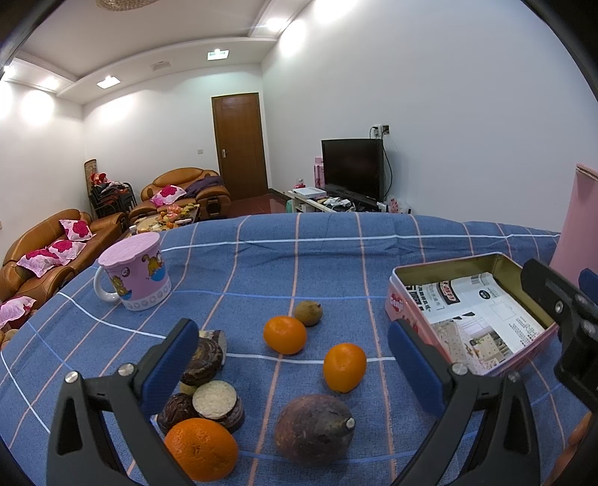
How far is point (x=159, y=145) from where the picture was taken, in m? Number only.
3.22
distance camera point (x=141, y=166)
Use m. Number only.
3.22
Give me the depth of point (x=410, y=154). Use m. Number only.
1.25
